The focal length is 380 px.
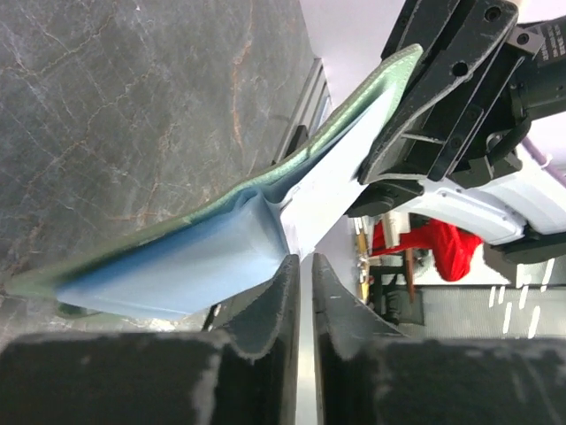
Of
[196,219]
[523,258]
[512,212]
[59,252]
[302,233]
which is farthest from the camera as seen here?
[523,258]

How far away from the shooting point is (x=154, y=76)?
0.255 metres

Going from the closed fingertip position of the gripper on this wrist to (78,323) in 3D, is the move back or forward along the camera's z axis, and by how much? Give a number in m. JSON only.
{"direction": "forward", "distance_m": 0.043}

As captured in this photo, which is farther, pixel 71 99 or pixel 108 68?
pixel 108 68

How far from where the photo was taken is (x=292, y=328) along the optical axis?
7.9cm

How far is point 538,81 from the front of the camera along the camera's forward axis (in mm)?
252

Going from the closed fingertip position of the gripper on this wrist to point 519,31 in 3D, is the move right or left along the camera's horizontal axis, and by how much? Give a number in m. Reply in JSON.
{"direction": "right", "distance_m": 0.121}

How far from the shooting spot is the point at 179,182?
27.3 cm

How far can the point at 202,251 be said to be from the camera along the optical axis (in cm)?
13.8

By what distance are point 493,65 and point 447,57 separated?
0.043 m

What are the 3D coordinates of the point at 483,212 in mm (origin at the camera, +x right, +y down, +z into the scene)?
(246, 1, 451)

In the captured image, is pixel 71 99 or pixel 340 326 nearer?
pixel 340 326

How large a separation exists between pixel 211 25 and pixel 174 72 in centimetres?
8.0

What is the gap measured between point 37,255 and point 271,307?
134 millimetres

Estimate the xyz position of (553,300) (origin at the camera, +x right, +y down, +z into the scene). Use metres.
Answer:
(3.091, 1.008, 4.126)

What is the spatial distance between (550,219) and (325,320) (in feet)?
1.545

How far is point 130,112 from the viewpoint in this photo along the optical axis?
23.2 centimetres

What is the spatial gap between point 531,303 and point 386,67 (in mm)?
5053

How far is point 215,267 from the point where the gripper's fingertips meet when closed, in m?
0.035

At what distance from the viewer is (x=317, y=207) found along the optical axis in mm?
157

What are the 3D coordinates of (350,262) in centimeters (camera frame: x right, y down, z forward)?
(14.5, 10.7, 80.9)

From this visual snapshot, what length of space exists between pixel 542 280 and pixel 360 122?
518.0cm

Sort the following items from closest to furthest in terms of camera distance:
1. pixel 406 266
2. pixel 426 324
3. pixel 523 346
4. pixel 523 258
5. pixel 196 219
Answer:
pixel 523 346
pixel 196 219
pixel 523 258
pixel 406 266
pixel 426 324

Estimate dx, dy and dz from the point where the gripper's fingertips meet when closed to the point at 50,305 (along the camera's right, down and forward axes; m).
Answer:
(-0.113, 0.023, 0.030)

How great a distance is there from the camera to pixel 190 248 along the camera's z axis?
13.4 cm

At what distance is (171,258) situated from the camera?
136 mm

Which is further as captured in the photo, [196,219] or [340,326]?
[196,219]
